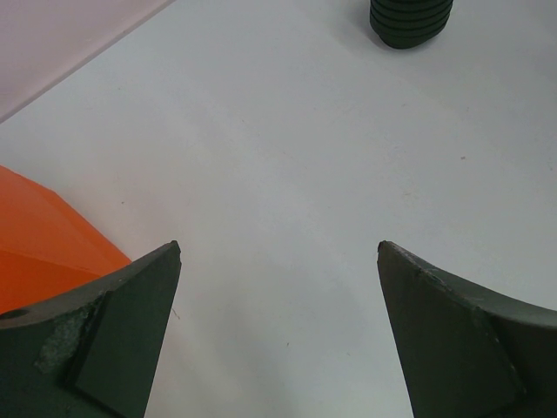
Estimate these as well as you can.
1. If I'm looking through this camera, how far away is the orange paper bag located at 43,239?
It's 0.241 m away.
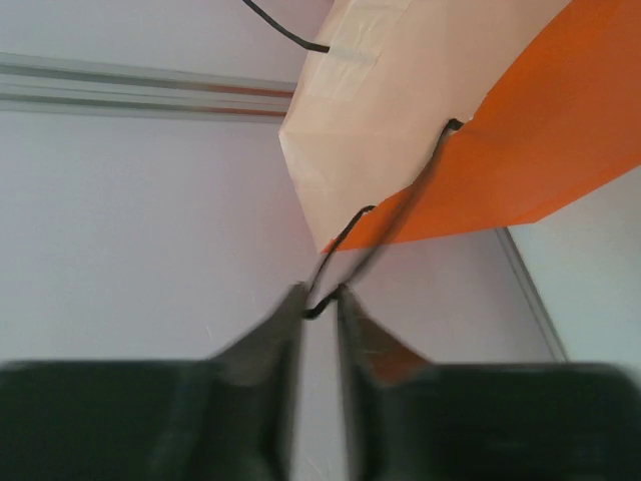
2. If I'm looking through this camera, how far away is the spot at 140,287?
It's 0.292 m away.
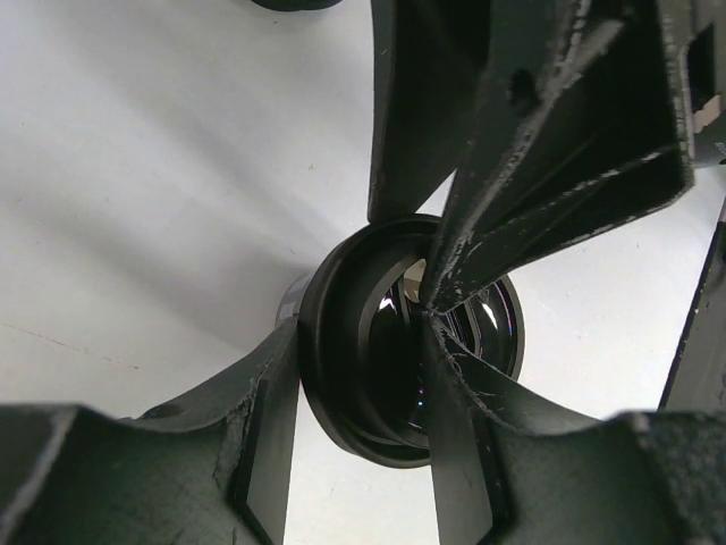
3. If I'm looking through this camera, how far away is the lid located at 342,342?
It's 0.140 m away.
